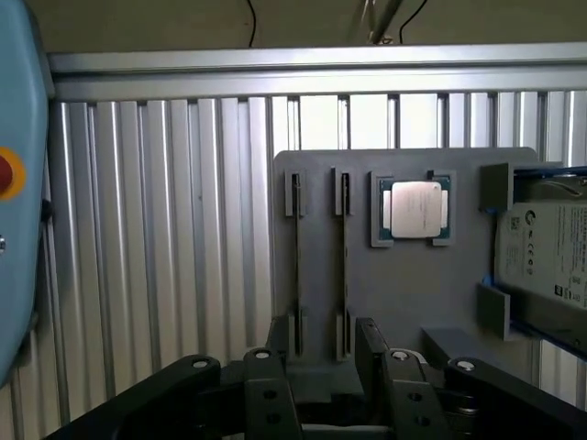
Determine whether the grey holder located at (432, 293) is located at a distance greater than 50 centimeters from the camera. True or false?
false
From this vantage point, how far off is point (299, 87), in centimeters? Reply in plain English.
The distance between the lens and point (299, 87) is 28.7 centimeters.
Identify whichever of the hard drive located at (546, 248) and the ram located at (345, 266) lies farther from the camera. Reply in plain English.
Between the hard drive located at (546, 248) and the ram located at (345, 266), the one lying at greater depth is the ram.
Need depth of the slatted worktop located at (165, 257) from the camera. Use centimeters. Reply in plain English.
The z-distance from the camera to the slatted worktop located at (165, 257) is 29.6 centimeters.
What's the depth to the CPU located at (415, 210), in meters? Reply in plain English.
The CPU located at (415, 210) sits 0.270 meters from the camera.
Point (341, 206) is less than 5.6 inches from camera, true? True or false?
false
